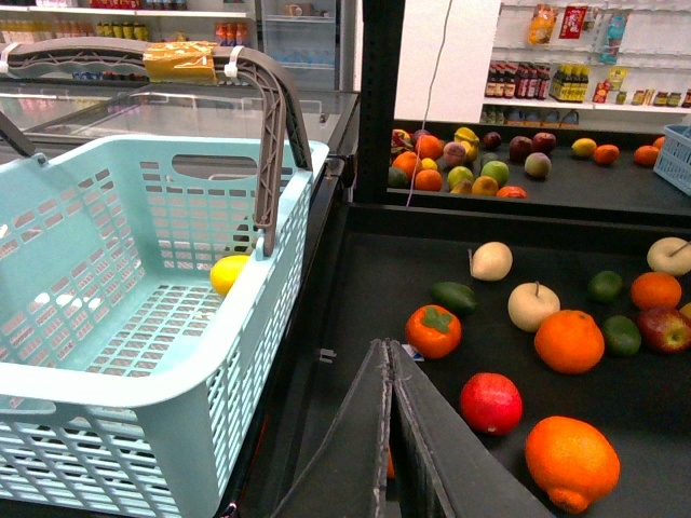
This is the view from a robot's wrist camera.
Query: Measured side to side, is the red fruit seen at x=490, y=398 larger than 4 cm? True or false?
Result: True.
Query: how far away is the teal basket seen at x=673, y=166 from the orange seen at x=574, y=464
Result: 133.0 cm.
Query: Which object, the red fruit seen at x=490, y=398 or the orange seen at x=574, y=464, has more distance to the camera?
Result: The red fruit.
